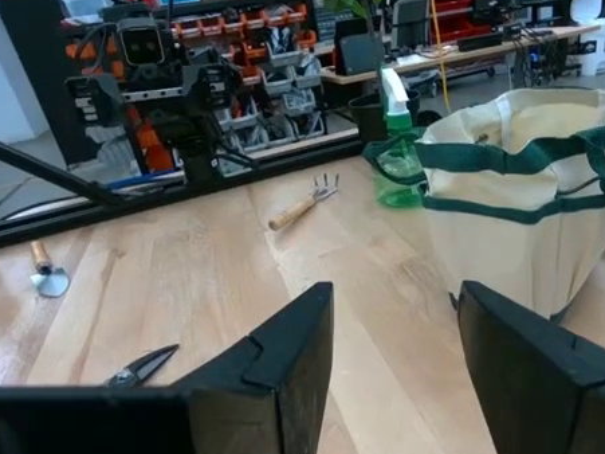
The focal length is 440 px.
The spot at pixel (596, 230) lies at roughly 250mm from the camera.
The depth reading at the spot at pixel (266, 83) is 2300mm.
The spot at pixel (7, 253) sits 695mm from the camera.
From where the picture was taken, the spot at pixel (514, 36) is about 2778mm away.
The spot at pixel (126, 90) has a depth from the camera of 553mm.
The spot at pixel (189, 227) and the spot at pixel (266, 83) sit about 1823mm from each other.
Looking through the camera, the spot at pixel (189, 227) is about 637mm away.
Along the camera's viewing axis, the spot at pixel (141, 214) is 732mm out.
